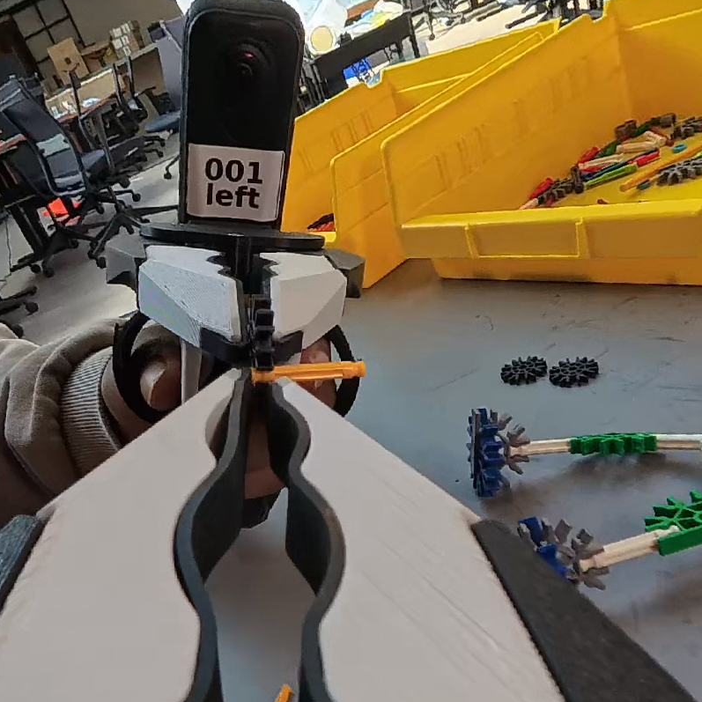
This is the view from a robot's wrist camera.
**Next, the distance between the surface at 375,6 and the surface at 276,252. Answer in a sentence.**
The surface at 375,6 and the surface at 276,252 sit about 274.8 centimeters from each other.

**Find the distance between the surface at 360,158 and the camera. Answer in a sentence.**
The camera's distance to the surface at 360,158 comes out to 53.4 centimeters.

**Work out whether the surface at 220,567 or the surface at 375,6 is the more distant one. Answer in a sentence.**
Ranking the surface at 220,567 and the surface at 375,6 by depth, the farther comes out as the surface at 375,6.

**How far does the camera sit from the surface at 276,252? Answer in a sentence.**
From the viewpoint of this photo, the surface at 276,252 is 26.1 centimeters away.

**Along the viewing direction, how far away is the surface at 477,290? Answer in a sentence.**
The surface at 477,290 is at a depth of 50.5 centimeters.

